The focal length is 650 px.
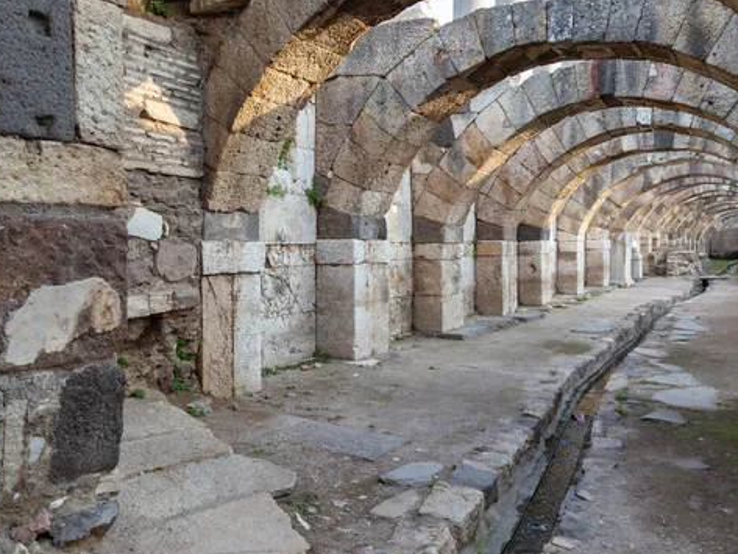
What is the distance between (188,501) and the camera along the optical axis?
2.49 meters

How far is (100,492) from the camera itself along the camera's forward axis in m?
1.89

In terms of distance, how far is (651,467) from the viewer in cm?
365

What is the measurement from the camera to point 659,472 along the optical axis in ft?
11.7

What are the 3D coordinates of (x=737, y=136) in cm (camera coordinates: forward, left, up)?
(817, -462, 176)

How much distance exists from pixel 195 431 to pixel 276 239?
105 inches

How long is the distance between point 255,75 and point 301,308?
2410mm

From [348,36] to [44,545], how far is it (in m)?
3.53

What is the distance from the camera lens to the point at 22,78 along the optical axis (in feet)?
5.30

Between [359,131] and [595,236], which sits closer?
[359,131]

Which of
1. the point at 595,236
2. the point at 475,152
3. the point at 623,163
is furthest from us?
the point at 595,236

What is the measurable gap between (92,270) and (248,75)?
270 centimetres

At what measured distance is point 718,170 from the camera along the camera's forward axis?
1369 centimetres

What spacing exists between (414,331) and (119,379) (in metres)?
6.39

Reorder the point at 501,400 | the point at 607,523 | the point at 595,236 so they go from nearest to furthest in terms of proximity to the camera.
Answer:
the point at 607,523 → the point at 501,400 → the point at 595,236

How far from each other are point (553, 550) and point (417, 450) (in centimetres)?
104

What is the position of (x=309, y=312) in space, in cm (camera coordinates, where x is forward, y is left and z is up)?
(608, 55, -33)

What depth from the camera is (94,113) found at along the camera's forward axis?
1.77 metres

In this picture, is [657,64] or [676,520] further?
[657,64]

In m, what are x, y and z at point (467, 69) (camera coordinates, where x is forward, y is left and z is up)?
(5.46, -0.82, 1.74)

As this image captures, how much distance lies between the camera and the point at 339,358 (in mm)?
6121

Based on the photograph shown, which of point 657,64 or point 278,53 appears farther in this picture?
point 657,64

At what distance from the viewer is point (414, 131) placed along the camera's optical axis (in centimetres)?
597
